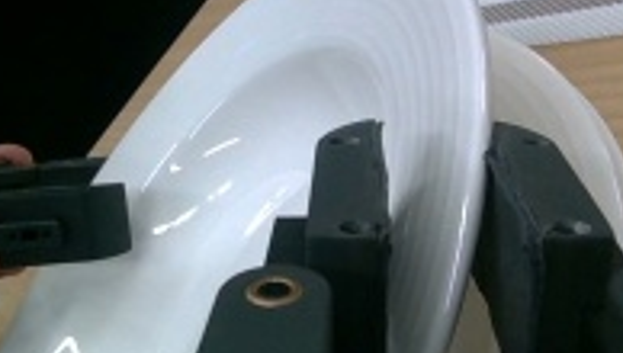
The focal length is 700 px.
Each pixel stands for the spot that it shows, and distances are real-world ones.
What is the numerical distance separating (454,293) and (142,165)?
0.599ft

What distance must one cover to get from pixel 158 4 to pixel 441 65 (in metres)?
1.212

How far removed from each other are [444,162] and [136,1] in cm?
122.7

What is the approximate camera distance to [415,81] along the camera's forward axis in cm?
13.1

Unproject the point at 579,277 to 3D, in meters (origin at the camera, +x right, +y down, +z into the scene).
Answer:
(0.028, 0.011, 0.072)

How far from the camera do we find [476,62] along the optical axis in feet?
0.325

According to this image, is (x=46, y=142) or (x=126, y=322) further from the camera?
(x=46, y=142)

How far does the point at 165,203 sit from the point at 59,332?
5.5cm

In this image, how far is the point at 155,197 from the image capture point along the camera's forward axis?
0.242 meters

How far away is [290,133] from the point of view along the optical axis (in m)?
0.213

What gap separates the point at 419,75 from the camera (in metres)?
0.129

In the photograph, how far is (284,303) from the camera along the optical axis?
0.232 ft

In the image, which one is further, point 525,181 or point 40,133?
point 40,133

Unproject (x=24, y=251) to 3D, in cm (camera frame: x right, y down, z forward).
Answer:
(-8.9, 2.3, 22.7)

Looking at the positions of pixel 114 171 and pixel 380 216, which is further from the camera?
pixel 114 171

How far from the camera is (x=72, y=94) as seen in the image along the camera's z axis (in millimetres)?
1214

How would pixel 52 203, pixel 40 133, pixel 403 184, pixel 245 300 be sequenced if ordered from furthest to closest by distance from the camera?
pixel 40 133
pixel 52 203
pixel 403 184
pixel 245 300

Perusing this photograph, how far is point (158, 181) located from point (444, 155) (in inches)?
6.37

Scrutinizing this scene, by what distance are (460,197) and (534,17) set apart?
17.7cm

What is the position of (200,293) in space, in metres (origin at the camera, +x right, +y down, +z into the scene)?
(-0.034, 0.036, 0.223)

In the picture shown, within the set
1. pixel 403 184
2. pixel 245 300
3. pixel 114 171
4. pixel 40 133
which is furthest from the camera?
pixel 40 133

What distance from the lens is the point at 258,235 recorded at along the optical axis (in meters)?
0.215

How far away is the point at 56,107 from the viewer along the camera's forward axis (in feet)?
3.952
